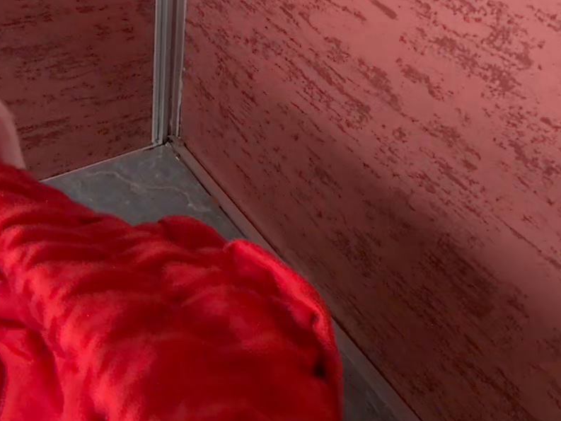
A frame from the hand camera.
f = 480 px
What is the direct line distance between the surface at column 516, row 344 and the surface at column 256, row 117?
about 403 mm

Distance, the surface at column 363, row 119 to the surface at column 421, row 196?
about 97 mm

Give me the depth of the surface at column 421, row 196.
about 476 mm

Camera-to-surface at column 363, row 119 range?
about 500 mm

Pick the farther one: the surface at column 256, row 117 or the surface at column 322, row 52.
the surface at column 256, row 117

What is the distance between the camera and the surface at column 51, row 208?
about 95 mm

